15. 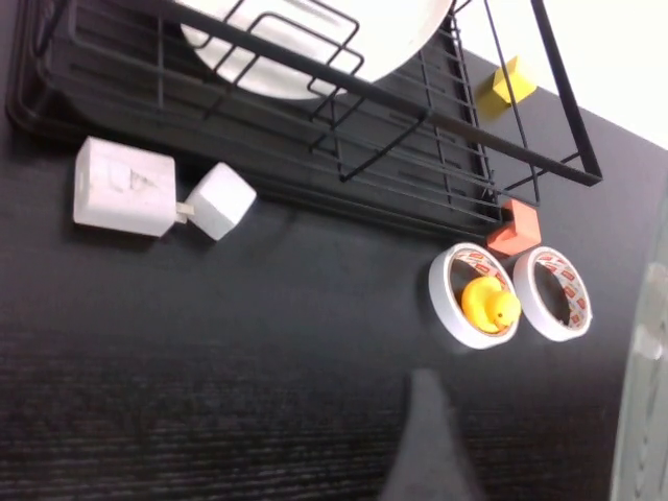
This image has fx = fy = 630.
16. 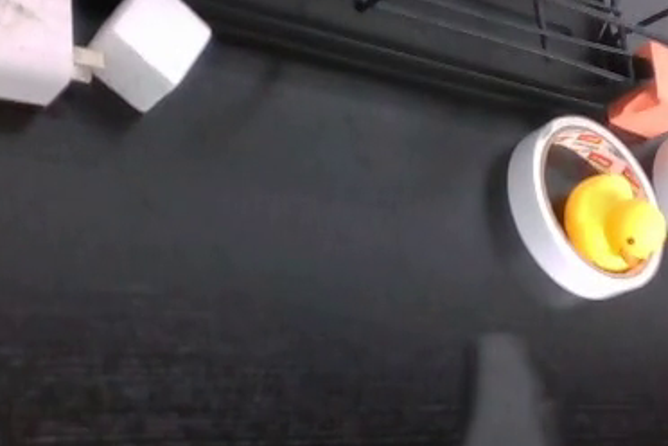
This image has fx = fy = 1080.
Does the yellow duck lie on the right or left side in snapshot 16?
Right.
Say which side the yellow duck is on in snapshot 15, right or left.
Right.
